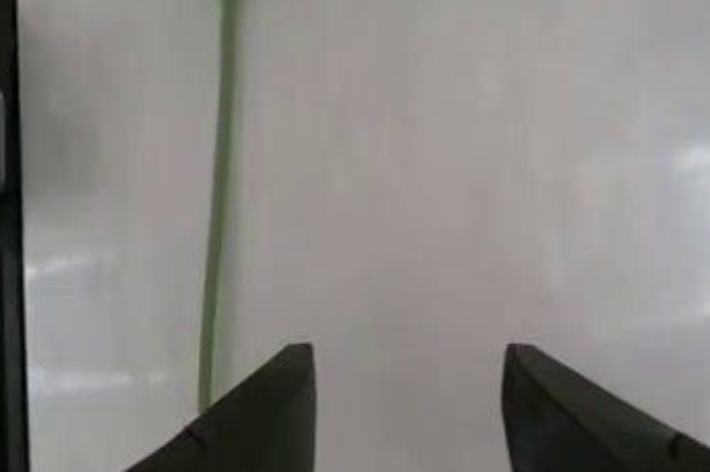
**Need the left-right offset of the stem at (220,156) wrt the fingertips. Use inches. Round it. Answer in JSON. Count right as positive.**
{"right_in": -2}

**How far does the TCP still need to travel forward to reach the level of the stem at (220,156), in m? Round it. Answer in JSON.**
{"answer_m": 0.13}

